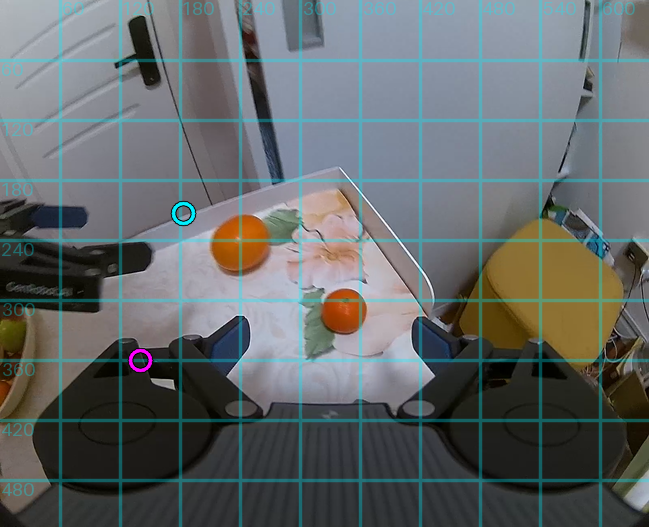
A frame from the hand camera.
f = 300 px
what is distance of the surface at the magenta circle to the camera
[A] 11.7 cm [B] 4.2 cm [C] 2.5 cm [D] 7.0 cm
[D] 7.0 cm
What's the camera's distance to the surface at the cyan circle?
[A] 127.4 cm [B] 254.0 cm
[A] 127.4 cm
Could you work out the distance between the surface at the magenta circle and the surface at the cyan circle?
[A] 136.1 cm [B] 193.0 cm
[A] 136.1 cm
